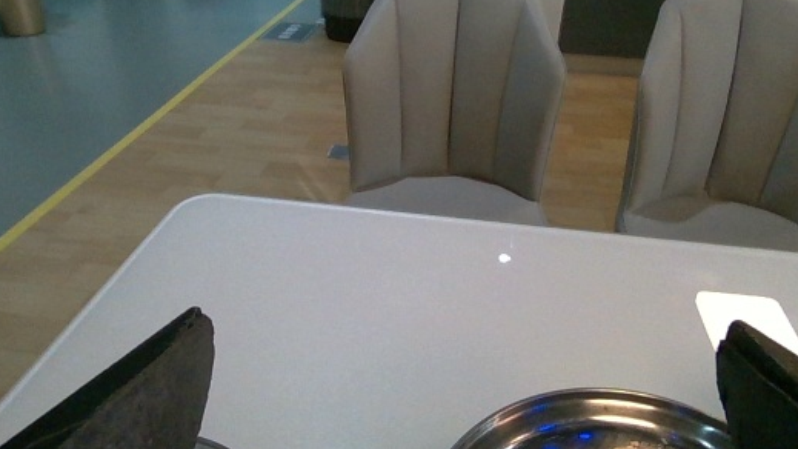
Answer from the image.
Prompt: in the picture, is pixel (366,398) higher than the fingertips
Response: Nope

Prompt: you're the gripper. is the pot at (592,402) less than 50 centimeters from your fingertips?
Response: Yep

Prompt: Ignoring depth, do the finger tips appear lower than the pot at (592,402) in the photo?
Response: Nope

